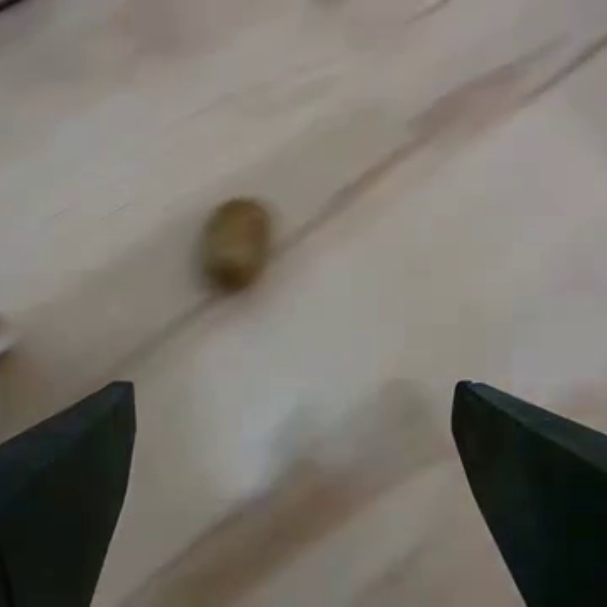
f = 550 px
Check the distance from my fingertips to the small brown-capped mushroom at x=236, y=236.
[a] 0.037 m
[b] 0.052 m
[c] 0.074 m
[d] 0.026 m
[c] 0.074 m

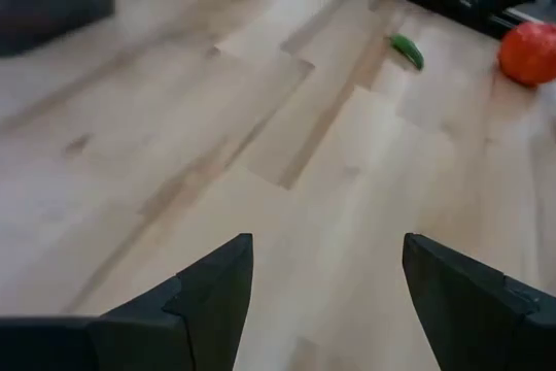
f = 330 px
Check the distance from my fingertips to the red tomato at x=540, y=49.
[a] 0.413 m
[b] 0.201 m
[a] 0.413 m

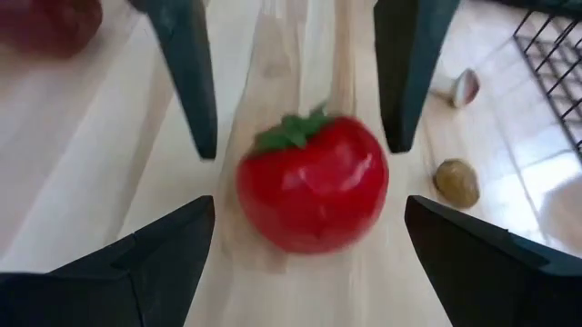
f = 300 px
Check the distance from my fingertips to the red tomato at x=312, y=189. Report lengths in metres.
0.009 m.

